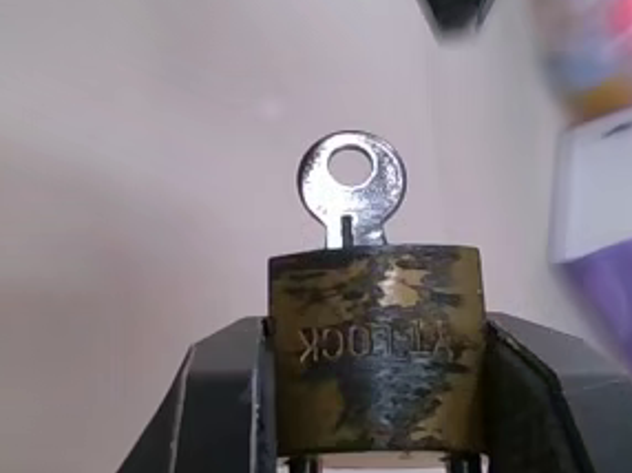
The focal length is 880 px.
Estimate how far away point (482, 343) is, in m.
0.09
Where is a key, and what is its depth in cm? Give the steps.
Position in the image: (352, 184)
Opposite edges: (352, 131), (352, 244)
Size in the image = 244 − 131 = 113 px
Physical size ≈ 1.3 cm
Distance = focal length × physical size ÷ size in the image = 880 × 1.3 ÷ 113 = 10.1 cm
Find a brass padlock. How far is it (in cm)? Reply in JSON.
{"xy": [378, 352], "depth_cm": 8.9}
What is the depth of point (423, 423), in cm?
8.6
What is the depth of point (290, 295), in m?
0.10
